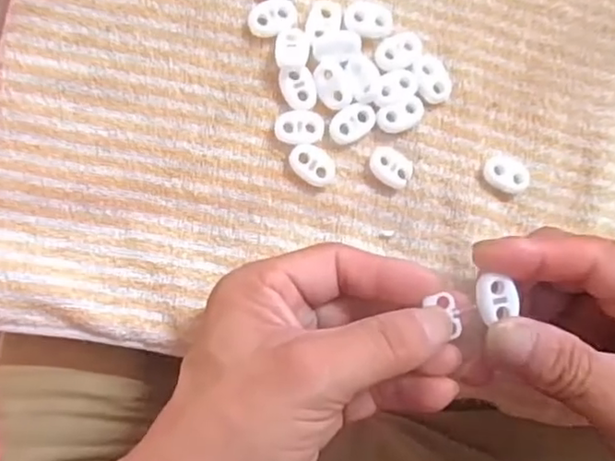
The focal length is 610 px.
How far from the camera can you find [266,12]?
276mm

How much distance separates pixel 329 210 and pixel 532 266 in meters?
0.093

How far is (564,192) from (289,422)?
19.1 centimetres

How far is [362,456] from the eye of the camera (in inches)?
14.67

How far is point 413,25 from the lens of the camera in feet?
0.962

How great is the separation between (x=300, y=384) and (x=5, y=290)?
0.145 metres

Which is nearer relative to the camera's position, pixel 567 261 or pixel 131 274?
pixel 567 261

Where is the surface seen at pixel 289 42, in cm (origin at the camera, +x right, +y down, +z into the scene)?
(-0.9, -8.5, 27.7)

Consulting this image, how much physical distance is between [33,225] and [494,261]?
0.195 meters

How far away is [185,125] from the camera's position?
27.4cm

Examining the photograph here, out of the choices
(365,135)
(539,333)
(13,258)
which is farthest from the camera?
(365,135)

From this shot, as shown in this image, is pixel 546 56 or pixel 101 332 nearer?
pixel 101 332

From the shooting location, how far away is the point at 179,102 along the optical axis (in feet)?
0.898

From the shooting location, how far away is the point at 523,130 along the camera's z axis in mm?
302

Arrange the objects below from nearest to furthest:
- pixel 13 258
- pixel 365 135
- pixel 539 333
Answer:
1. pixel 539 333
2. pixel 13 258
3. pixel 365 135

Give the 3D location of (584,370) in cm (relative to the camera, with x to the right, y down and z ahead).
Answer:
(10.0, 5.0, 22.4)

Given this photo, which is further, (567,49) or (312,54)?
(567,49)

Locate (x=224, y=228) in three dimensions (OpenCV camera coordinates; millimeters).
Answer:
(-38, -1, 276)

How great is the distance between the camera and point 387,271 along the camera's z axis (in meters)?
0.236

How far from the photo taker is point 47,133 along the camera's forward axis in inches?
10.41

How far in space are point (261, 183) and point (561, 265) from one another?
0.130 metres

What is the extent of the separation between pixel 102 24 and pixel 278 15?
0.080 metres

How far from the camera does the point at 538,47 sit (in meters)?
0.303
